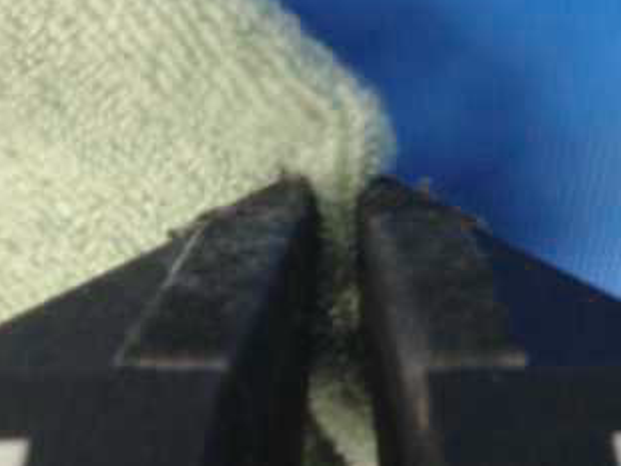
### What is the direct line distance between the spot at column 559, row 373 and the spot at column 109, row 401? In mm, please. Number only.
31

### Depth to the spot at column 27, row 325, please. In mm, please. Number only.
102

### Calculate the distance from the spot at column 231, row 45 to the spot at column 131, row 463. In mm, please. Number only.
81

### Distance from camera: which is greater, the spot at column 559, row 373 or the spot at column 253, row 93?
spot at column 253, row 93

